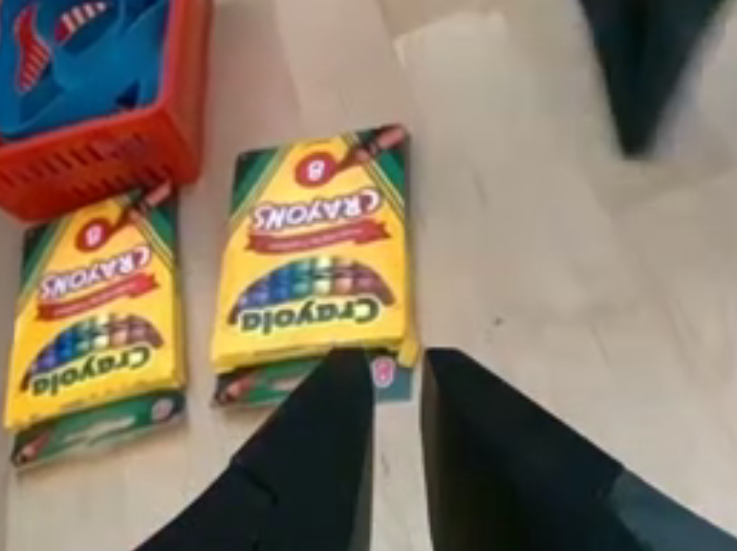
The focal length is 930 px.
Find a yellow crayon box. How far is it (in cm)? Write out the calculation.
Position in the image: (311, 299)
Edges: (226, 254), (409, 246)
Apparent size = √((409 − 226)² + (254 − 246)²) = 183 px
Physical size ≈ 6.6 cm
Distance from the camera = focal length × physical size / apparent size = 930 × 6.6 / 183 = 33.5 cm
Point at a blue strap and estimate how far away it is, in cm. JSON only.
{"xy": [101, 76], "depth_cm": 39.4}
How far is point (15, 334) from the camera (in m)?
0.350
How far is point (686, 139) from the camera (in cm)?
31.3
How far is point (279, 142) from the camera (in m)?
0.375
